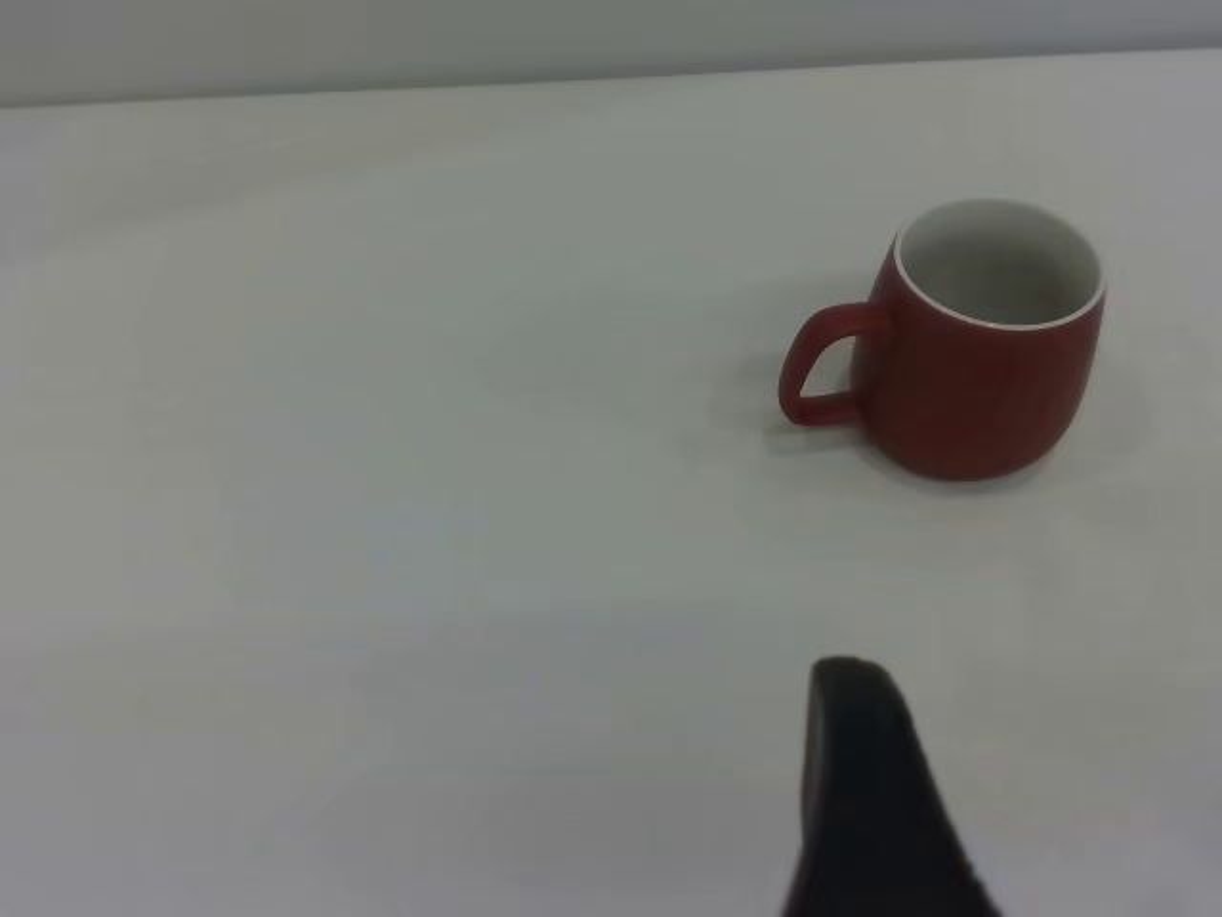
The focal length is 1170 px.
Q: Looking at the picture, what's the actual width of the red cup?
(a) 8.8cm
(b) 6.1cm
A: a
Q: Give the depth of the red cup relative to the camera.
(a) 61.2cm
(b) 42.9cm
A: b
